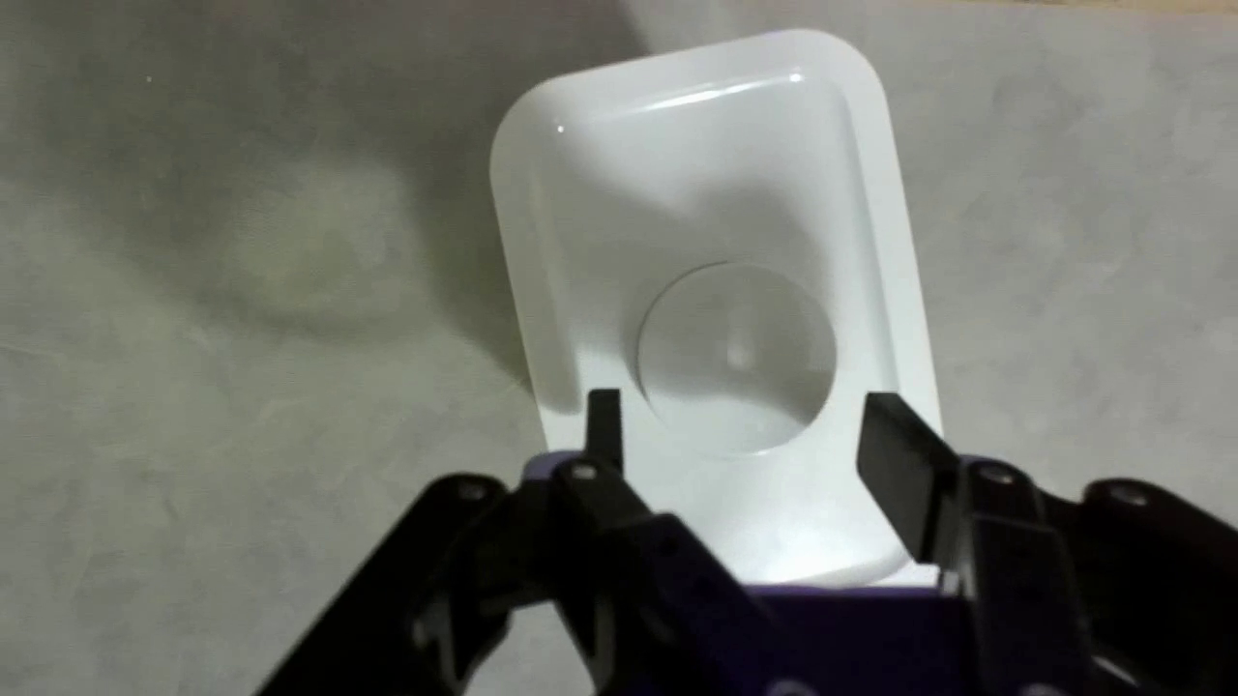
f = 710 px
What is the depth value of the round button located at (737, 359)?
0.185 m
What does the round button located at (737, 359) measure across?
0.052 m
